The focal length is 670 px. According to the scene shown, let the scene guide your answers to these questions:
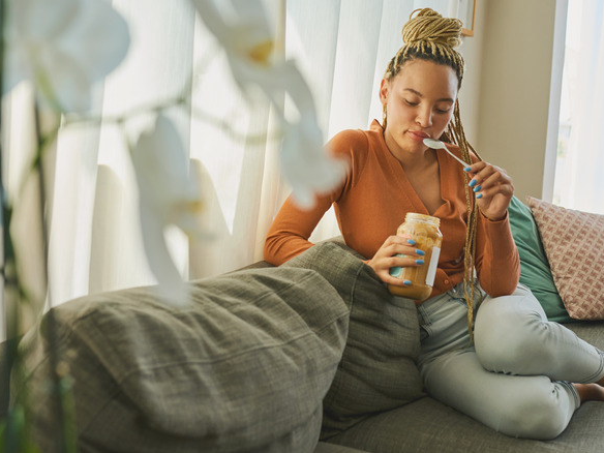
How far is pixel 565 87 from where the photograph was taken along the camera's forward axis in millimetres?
3567

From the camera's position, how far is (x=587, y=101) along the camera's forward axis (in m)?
3.43

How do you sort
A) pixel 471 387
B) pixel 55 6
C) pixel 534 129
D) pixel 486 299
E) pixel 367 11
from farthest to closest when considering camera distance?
pixel 534 129, pixel 367 11, pixel 486 299, pixel 471 387, pixel 55 6

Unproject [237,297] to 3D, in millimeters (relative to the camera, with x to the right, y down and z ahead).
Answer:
(-104, 113, 1064)

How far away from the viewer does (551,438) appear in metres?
1.28

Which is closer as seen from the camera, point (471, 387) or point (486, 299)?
point (471, 387)

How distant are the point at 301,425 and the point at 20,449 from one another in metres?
0.79

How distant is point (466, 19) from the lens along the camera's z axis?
10.2 feet

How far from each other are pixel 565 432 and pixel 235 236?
2.72 feet

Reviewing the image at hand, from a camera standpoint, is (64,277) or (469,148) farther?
(469,148)

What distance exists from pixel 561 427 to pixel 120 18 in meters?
1.29

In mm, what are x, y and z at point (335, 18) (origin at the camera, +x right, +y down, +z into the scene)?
(91, -568, 1819)

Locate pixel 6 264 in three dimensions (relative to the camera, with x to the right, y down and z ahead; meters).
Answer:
(-0.11, 0.01, 0.23)

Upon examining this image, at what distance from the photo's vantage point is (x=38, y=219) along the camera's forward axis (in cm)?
25

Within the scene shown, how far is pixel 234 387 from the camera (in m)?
0.88

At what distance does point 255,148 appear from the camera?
1608 millimetres

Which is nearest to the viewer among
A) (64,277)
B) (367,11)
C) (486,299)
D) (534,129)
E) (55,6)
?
(55,6)

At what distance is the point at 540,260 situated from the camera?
7.58 ft

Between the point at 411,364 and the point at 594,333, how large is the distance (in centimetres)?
92

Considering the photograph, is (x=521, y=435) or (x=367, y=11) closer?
(x=521, y=435)

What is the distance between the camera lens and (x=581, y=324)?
217 centimetres

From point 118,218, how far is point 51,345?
3.50ft

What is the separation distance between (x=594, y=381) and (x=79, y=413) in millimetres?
1185
